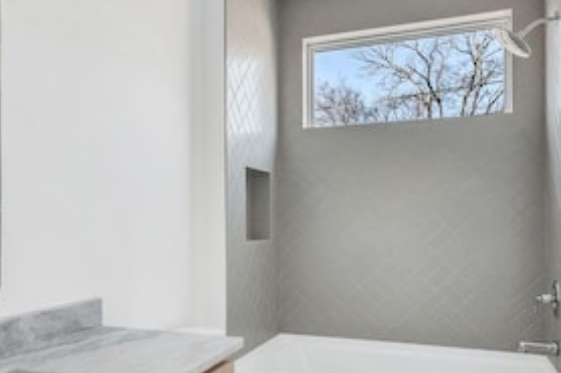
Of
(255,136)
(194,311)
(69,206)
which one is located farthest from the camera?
(255,136)

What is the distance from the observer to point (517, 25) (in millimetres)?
3378

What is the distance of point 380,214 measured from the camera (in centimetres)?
345

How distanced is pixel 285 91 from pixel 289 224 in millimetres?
881

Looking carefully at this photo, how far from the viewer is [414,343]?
3.33 metres

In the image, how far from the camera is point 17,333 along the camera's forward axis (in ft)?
5.04

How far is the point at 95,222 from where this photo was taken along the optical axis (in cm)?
199

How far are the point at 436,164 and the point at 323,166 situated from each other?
2.24 feet

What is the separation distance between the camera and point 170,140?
103 inches

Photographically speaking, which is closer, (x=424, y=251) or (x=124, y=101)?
(x=124, y=101)

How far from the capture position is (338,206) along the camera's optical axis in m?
3.55

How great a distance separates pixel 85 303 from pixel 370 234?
2.02 metres

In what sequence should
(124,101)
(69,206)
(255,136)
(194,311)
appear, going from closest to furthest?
1. (69,206)
2. (124,101)
3. (194,311)
4. (255,136)

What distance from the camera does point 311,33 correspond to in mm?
3707

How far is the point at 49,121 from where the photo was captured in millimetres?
1776

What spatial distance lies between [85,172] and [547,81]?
97.6 inches

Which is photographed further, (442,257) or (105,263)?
(442,257)

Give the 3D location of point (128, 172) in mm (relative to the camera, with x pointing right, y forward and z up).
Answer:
(-634, 2226, 53)

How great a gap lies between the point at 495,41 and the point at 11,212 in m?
2.91

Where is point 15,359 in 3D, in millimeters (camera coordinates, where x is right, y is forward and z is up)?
(-744, 1450, -486)

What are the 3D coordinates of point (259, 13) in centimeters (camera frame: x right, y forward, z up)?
(-15, 339, 103)

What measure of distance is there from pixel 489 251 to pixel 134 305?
6.86 feet
